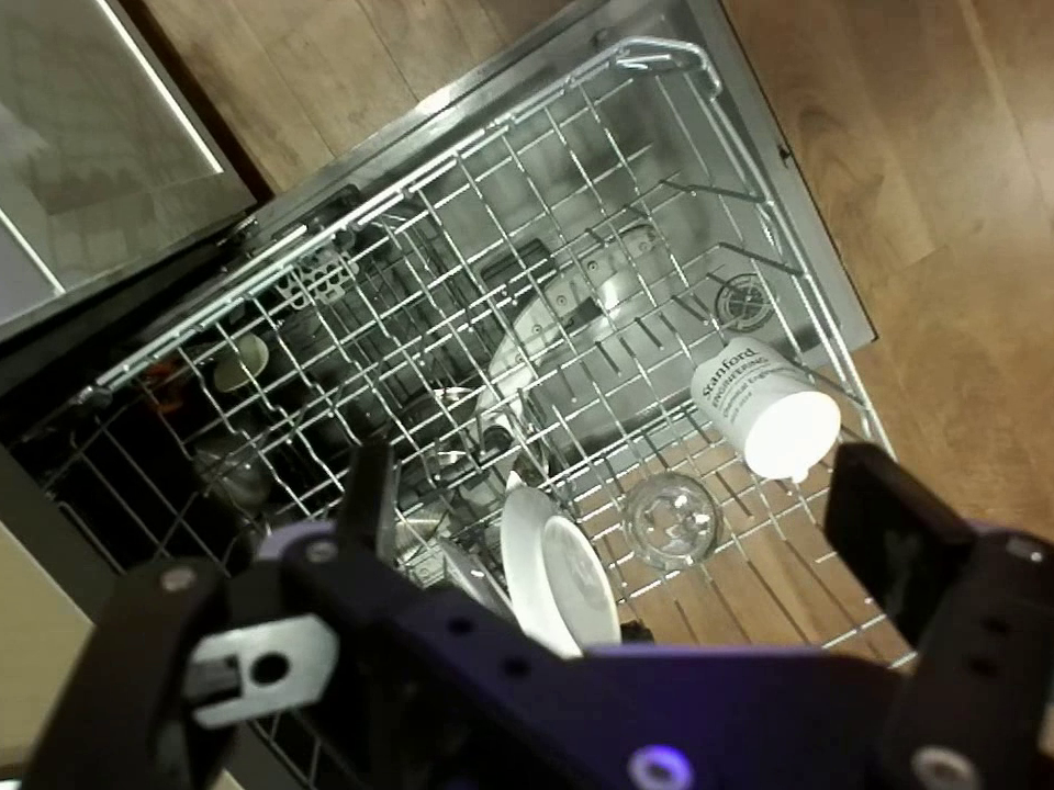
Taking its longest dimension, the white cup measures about one hundred nineteen millimetres.
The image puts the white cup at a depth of six hundred twenty-one millimetres.
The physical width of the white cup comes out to eighty-two millimetres.
